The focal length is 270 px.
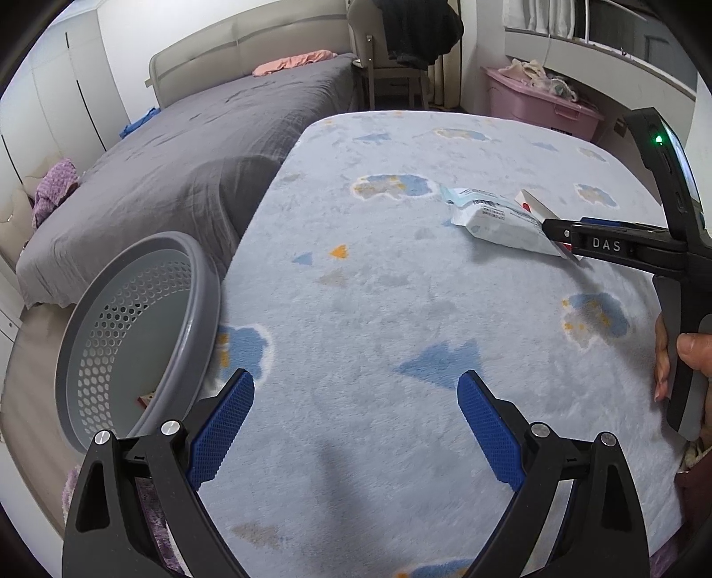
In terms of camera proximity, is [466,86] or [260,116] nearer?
[260,116]

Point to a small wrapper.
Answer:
(145, 400)

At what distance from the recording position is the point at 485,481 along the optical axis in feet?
0.372

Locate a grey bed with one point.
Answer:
(200,169)

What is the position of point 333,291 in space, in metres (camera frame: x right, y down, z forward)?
(-0.017, -0.005, 0.200)

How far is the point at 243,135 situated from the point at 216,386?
15.34 inches

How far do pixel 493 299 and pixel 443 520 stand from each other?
0.494 ft

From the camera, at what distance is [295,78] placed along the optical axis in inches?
31.81

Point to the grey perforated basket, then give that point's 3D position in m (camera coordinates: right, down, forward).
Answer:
(205,289), at (-0.117, -0.006, 0.188)

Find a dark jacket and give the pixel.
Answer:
(413, 40)

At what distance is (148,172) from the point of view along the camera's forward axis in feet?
1.203

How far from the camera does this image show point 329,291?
20.1 centimetres

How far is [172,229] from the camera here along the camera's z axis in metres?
0.345

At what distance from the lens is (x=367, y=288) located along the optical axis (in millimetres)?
199

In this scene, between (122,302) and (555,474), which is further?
(122,302)

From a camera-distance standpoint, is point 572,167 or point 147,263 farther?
point 572,167

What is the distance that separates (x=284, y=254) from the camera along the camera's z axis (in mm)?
229

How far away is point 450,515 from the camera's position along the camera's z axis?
0.345ft

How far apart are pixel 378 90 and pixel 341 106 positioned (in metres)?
1.088

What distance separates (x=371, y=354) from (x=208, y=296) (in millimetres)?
129

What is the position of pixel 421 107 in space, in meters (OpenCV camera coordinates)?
(0.454, -1.341, 1.553)

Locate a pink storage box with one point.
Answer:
(542,102)
